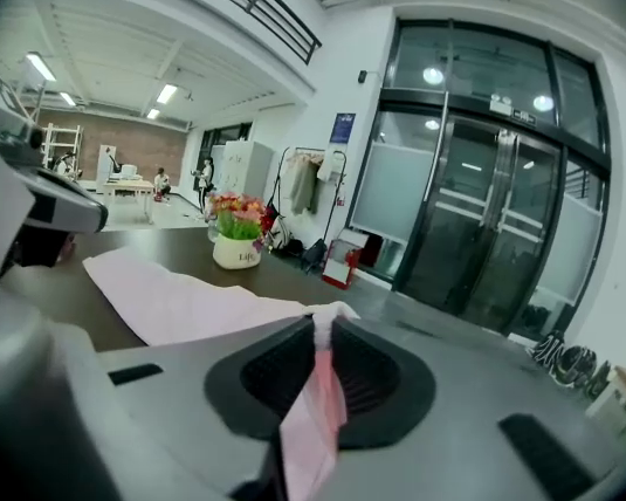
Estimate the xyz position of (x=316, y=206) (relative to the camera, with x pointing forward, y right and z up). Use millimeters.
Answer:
(2373, 46, 603)

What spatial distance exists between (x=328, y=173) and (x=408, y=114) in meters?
1.430

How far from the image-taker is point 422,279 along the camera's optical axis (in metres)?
1.993

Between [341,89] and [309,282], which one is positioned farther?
[341,89]

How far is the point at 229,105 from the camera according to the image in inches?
127.52

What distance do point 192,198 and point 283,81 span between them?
4895 mm

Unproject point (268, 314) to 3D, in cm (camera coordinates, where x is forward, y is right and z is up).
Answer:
(29.8, -7.7, -11.1)

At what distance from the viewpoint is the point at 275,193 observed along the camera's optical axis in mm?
2530

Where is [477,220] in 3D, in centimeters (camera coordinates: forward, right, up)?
(152.0, 187.0, 29.8)

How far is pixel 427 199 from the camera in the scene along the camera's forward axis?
1.788m

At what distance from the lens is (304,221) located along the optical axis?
98.96 inches

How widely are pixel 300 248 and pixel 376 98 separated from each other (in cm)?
236.9

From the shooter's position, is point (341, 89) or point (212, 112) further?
point (212, 112)

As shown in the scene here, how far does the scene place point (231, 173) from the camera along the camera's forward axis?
2.756 m

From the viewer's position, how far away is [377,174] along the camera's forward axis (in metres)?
2.165

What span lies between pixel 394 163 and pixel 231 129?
4.433 metres

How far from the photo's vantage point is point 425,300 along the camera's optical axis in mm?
2005

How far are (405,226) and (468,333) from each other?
1.488m

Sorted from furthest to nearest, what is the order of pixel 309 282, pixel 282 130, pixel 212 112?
pixel 212 112 → pixel 282 130 → pixel 309 282

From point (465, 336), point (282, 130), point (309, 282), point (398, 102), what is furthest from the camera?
point (282, 130)

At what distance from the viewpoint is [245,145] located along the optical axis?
8.147 feet

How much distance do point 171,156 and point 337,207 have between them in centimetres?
642.7

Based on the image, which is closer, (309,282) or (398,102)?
(309,282)
